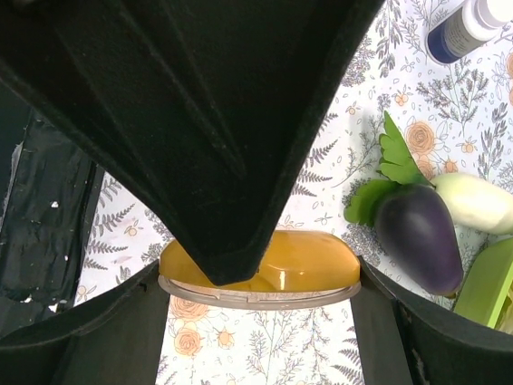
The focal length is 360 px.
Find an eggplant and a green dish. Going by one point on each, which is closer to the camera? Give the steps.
Eggplant: pixel (413, 222), depth ≈ 34.7 cm
Green dish: pixel (489, 278), depth ≈ 38.3 cm
Compare the depths: 34.7 < 38.3
Closer: eggplant
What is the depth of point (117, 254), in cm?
34.9
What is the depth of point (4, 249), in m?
0.33
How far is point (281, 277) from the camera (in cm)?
10.3
